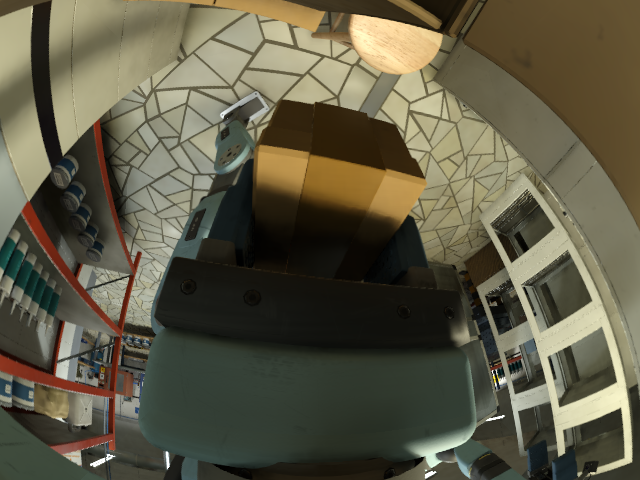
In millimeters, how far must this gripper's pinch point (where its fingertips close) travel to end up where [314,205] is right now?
47

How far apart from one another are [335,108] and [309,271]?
0.247 ft

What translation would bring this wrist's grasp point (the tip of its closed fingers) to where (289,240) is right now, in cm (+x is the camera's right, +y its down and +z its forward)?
(-1.2, 2.3, -3.0)

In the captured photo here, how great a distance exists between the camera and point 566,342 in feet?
3.291

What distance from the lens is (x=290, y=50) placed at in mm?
867

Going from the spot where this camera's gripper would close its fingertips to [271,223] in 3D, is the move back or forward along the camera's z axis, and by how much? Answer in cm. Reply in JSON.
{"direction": "back", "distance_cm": 3.8}

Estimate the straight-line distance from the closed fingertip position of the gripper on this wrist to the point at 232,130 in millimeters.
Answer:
816

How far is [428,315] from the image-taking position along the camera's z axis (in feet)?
0.227

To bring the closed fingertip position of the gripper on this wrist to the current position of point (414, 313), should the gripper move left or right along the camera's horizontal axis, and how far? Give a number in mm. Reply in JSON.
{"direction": "right", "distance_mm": 29}

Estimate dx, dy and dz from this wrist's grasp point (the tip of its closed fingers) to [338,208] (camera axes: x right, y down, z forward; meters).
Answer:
(0.007, 0.012, -0.045)

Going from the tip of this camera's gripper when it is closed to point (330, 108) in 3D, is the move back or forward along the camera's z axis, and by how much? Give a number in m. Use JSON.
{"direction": "back", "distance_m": 0.035}

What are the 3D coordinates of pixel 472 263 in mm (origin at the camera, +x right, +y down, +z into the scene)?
(1810, 279, 2564)

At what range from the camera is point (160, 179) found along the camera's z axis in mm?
1309

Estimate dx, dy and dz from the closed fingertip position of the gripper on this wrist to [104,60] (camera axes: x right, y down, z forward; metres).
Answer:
(-0.521, -0.412, 0.193)

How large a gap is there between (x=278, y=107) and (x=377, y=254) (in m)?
0.074

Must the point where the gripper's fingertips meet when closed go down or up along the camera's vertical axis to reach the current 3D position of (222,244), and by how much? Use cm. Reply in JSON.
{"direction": "down", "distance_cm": 2.4}

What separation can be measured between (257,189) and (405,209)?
52 mm

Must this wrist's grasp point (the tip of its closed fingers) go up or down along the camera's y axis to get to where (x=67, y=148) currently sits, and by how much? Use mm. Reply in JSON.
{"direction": "up", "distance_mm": 181}

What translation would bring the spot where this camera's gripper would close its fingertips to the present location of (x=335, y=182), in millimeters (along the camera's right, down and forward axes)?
(6, 5, -54)

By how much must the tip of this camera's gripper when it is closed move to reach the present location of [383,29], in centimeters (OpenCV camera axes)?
(17.7, -56.3, 37.3)
